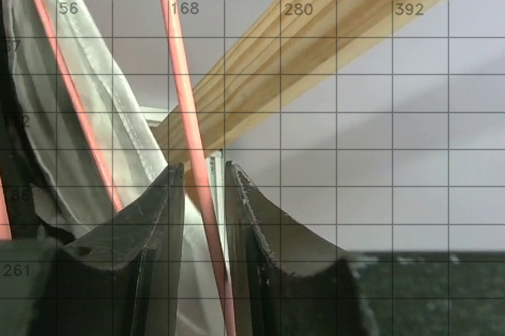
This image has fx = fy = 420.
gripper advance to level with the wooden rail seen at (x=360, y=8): 6.3 centimetres
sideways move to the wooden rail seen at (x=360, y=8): right 6.3 centimetres
